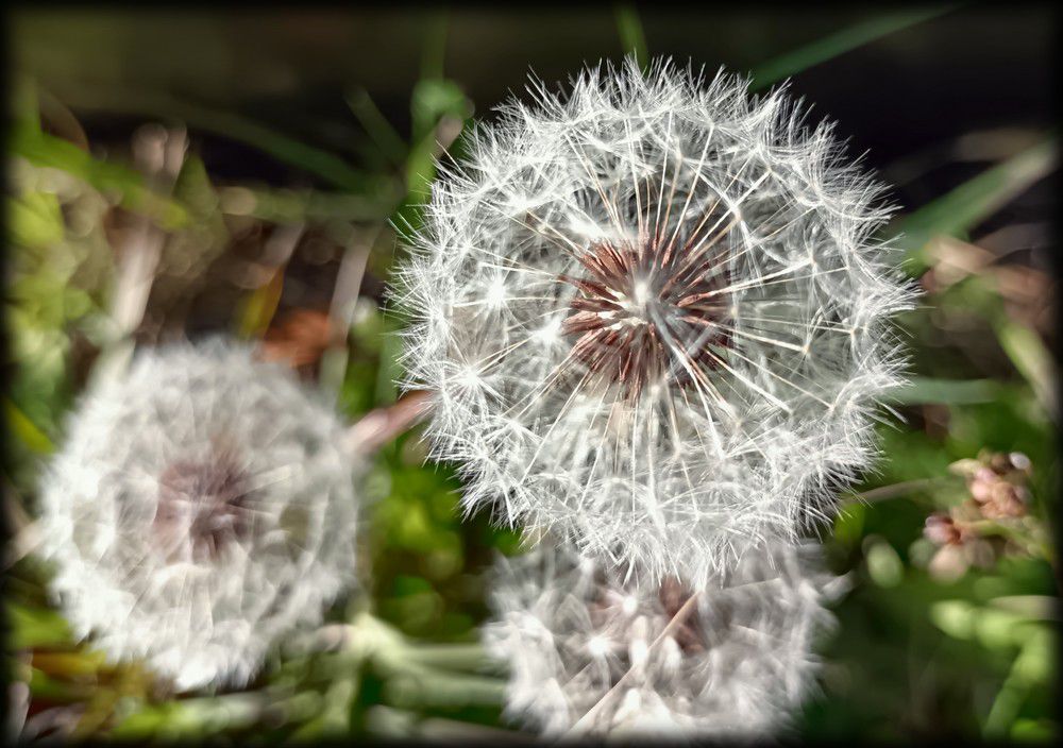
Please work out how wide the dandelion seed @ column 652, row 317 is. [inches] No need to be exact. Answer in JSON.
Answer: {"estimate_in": 2}
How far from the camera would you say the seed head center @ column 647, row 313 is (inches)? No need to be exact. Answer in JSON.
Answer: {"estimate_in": 3}
